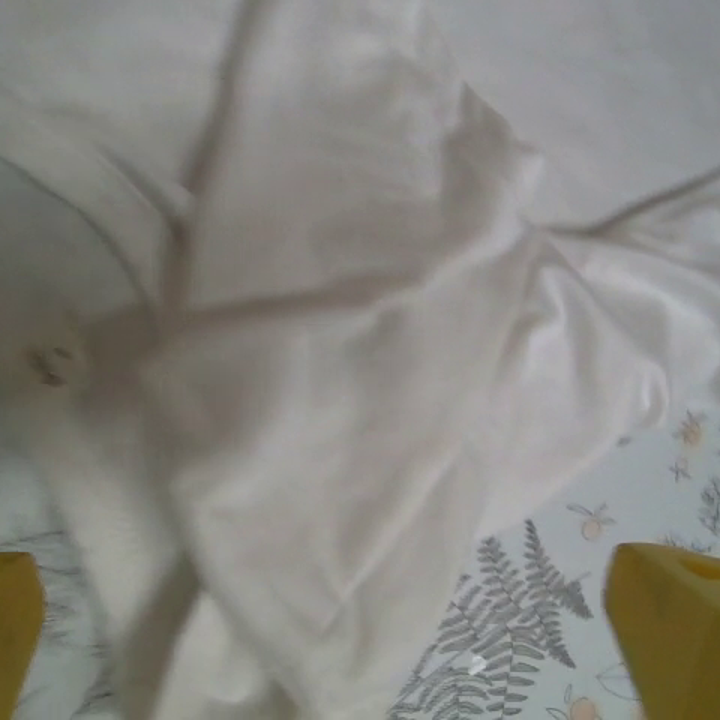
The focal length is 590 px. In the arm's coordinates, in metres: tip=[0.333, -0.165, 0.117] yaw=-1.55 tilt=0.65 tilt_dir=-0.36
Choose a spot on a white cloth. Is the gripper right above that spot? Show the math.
White cloth: at (281, 336)
Spot straight below the gripper: (237, 512)
Offset right in the image ≈ 0.014 m
Offset up in the image ≈ 0.058 m
Image right, in the arm's axes = (cos(yaw), sin(yaw)) = (cos(-1.55), sin(-1.55)) = (0.021, -1.000)
Image up, in the arm's axes = (-sin(yaw), cos(yaw)) = (1.000, 0.021)
Move = offset right × image right + offset up × image up = 0.014 × (0.021, -1.000) + 0.058 × (1.000, 0.021) = (0.058, -0.013) m
New position = tip + move = (0.333, -0.165) + (0.058, -0.013) = (0.391, -0.178) m
Distance to move = √(0.058² + (-0.013)²) = 0.059 m
Lined up (within 0.02 m)? 0.059 ≥ 0.02, so no
